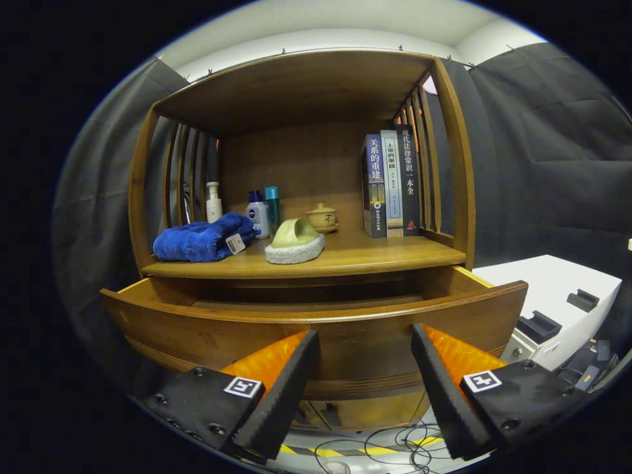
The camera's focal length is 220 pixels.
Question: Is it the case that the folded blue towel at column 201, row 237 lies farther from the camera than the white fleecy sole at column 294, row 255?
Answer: yes

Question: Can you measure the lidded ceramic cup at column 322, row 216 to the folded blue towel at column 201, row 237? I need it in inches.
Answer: It's about 11.9in.

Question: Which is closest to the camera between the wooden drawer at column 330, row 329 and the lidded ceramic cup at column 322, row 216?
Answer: Pretty sure it's the wooden drawer.

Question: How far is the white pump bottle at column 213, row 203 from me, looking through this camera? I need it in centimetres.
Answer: 55.4cm or so.

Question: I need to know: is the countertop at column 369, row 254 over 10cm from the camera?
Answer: yes

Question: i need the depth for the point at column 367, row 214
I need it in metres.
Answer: About 0.501m.

